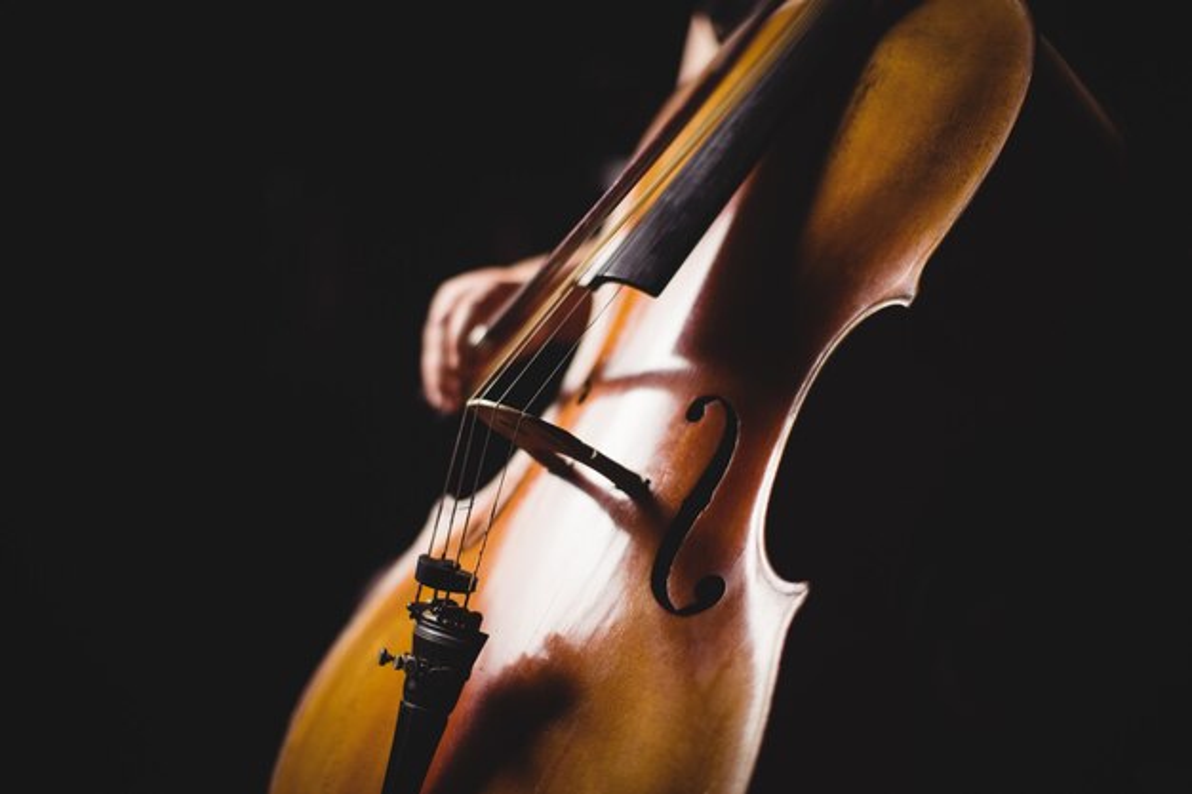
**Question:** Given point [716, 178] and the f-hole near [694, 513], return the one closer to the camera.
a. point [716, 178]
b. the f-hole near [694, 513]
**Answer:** b

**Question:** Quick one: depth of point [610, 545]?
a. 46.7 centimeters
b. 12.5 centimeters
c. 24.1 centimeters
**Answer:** a

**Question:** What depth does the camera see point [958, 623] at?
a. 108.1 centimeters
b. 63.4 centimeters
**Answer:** b

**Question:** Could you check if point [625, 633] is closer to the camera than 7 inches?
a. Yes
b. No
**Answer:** b

